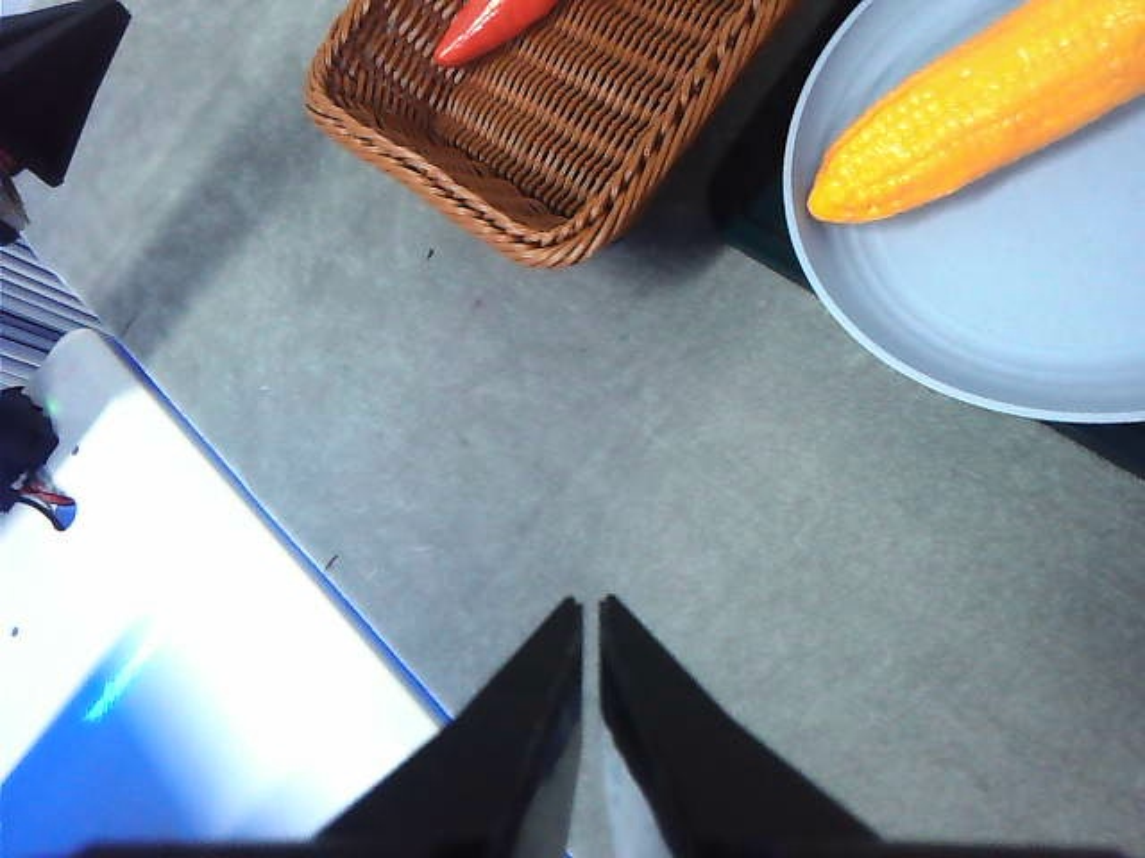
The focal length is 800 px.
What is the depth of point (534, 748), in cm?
7.8
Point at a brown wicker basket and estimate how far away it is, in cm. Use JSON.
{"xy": [557, 134], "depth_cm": 39.1}
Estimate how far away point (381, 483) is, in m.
0.380
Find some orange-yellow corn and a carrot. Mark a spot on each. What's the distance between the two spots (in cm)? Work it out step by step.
Orange-yellow corn: pixel (984, 111), depth ≈ 26.7 cm
Carrot: pixel (492, 27), depth ≈ 40.6 cm
Gap across the image ≈ 20.2 cm
Depth gap = 40.6 - 26.7 = 13.9 cm
Straight-line distance = sqrt(gap across the image^2 + depth gap^2) = sqrt(20.2^2 + 13.9^2) = 24.5 cm
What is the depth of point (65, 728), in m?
0.410
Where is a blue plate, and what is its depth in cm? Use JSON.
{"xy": [1002, 304], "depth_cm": 28.5}
